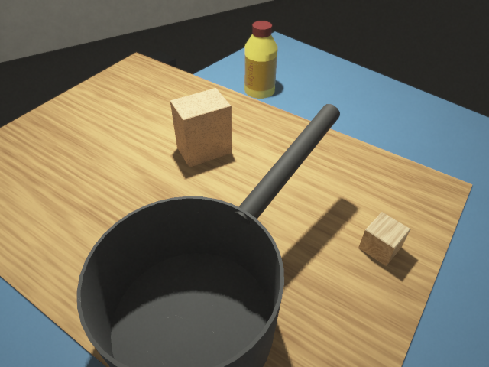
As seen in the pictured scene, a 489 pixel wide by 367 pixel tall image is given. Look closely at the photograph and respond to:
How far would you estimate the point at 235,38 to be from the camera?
2.768m

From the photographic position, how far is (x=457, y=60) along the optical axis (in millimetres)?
2580

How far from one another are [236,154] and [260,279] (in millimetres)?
215

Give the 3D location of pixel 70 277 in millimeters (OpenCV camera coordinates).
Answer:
(-190, 103, 432)

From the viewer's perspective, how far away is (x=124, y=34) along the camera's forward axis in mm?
2805

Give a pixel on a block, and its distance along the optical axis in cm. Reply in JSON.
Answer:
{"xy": [383, 238], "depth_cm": 42.6}

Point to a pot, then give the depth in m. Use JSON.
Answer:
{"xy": [192, 276], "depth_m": 0.430}

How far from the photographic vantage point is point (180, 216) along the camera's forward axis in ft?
1.325

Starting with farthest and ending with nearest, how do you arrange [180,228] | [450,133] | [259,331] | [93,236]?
[450,133]
[93,236]
[180,228]
[259,331]

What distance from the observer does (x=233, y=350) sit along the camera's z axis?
1.229 ft

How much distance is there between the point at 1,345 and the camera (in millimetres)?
382

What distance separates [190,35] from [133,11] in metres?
0.419

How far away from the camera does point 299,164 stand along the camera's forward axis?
414mm

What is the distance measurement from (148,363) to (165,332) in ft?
0.104

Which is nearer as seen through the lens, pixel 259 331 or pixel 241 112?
pixel 259 331

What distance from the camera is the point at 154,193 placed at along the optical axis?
1.702ft

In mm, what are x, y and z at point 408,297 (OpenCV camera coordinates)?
(174, 120, 419)

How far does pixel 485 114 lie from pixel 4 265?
239.8cm
